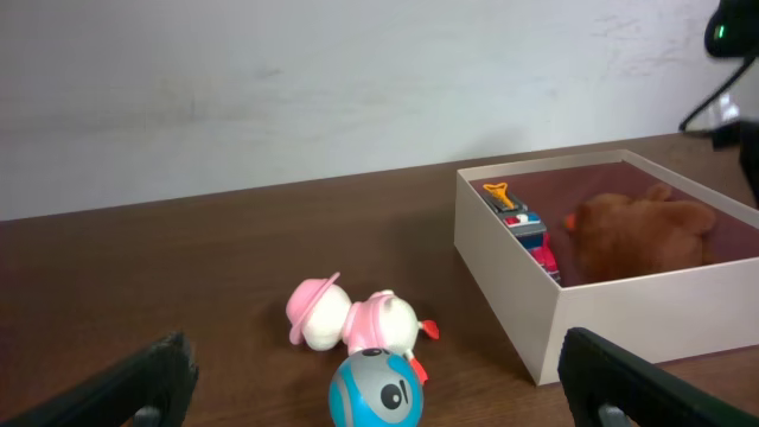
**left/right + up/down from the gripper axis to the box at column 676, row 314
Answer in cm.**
right 19.9 centimetres / down 10.1 centimetres

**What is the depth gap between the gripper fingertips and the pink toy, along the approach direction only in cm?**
14.9 centimetres

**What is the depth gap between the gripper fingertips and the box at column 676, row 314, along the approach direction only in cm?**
13.0 centimetres

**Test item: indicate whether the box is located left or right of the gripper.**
right

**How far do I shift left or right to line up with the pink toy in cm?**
left 0.4 centimetres

